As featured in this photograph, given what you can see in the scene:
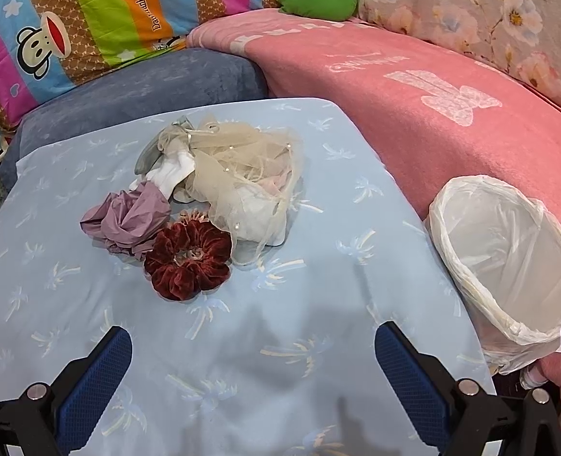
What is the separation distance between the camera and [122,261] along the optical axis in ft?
0.96

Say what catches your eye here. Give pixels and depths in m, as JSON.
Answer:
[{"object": "mauve crumpled cloth", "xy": [128, 220], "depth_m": 0.262}, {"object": "dark red scrunchie", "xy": [188, 259], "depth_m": 0.275}, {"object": "light blue table", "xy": [64, 326], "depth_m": 0.233}, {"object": "blue-grey seat cushion", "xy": [151, 89], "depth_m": 0.669}, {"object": "white-lined bin", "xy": [507, 261], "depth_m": 0.389}]

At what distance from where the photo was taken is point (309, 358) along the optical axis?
0.741 feet

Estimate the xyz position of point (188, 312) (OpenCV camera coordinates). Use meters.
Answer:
(-0.083, 0.077, 0.253)

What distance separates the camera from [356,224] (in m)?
0.32

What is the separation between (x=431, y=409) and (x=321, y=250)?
0.24m

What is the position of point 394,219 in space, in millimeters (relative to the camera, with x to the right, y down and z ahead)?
(133, -11, 331)

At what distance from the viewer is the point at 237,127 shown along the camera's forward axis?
31.6 centimetres

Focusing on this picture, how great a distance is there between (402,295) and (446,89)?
20.09 inches

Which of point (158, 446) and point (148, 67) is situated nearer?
point (158, 446)

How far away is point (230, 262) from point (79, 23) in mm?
947

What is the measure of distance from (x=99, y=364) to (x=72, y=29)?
40.97 inches

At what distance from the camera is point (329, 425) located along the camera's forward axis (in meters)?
0.19

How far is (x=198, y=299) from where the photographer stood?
0.26 meters

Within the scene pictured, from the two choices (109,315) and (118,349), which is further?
(109,315)

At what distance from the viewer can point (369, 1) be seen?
37.00 inches

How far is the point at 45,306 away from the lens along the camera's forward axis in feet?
0.81

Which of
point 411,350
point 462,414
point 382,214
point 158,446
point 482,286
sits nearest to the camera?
point 462,414
